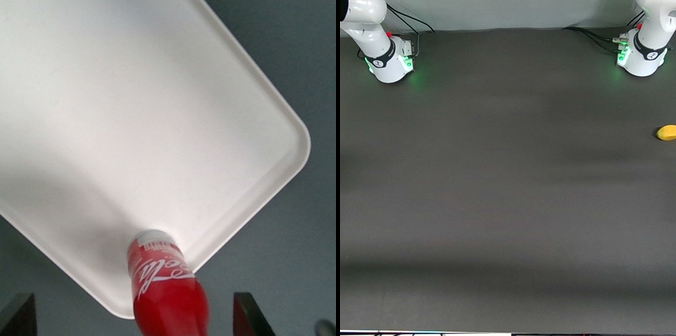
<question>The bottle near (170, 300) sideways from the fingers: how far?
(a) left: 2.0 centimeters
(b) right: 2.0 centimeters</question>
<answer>b</answer>
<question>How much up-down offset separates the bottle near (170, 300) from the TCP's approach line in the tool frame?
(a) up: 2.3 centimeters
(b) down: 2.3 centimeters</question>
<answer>b</answer>
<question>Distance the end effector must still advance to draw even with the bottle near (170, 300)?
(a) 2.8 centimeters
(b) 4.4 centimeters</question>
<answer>b</answer>
